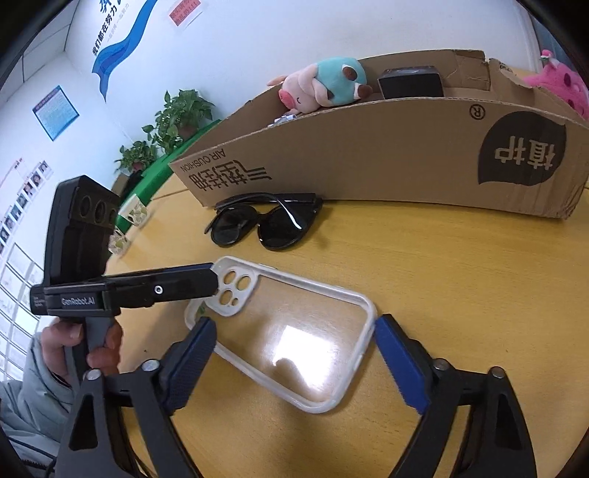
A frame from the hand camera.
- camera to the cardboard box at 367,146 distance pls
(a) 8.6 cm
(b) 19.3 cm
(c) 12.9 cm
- (c)
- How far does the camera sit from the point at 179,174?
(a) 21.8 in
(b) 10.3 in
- (b)
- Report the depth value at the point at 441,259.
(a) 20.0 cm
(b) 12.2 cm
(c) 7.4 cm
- (b)
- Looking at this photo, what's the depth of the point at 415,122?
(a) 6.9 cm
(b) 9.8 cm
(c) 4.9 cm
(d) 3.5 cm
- (b)
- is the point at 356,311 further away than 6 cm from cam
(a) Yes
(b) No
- (a)
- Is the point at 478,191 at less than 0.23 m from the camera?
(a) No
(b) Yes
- (b)
